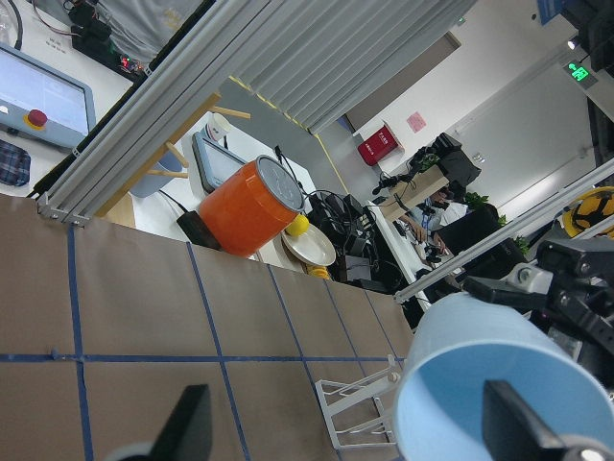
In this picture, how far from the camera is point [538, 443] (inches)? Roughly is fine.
4in, roughly.
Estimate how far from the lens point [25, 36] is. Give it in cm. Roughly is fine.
Roughly 94cm.
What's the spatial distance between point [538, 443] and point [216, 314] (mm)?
Somewhere around 729mm.
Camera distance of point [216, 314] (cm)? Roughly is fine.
The depth is 80cm.
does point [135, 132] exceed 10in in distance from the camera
Yep
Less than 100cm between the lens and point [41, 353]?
Yep
